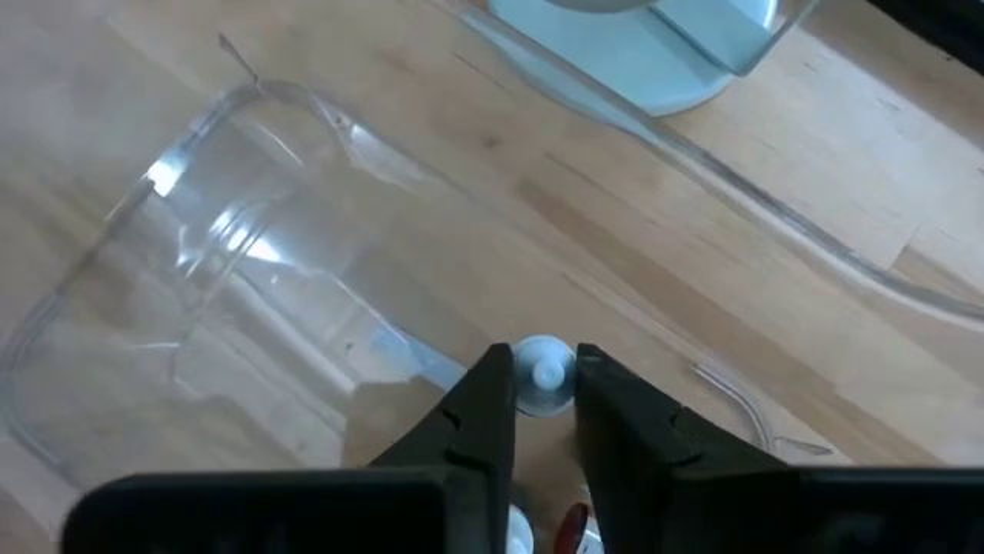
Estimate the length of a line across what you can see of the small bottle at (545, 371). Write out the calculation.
Real size ≈ 1.8 cm
Edges: (543, 334), (548, 416)
Apparent size = √((548 − 543)² + (416 − 334)²) = 82 px
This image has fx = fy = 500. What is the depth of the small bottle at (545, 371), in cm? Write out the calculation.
Depth = focal length × real size ÷ apparent size = 500 × 1.8 ÷ 82 = 11.0 cm
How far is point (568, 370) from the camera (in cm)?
10.7
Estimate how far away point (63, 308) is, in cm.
16.7
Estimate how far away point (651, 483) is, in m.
0.06
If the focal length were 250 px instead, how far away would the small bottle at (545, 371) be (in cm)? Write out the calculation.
Depth = focal length × real size ÷ apparent size = 250 × 1.8 ÷ 82 = 5.5 cm
